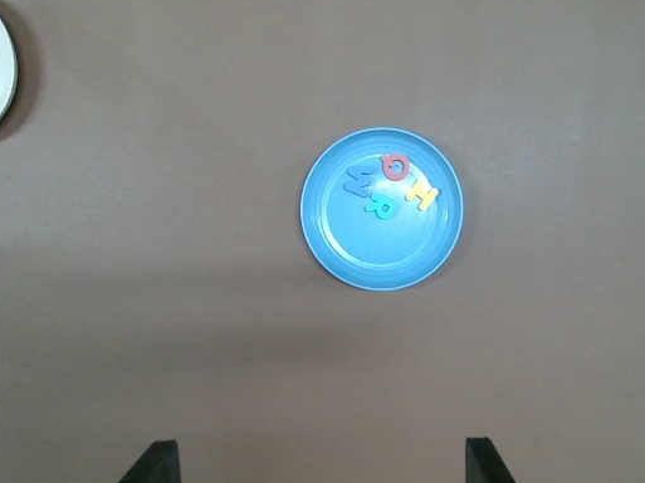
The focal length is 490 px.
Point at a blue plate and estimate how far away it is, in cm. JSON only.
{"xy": [382, 191], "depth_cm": 60.8}
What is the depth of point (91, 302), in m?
0.658
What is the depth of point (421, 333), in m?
0.628
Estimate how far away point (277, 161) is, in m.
0.619
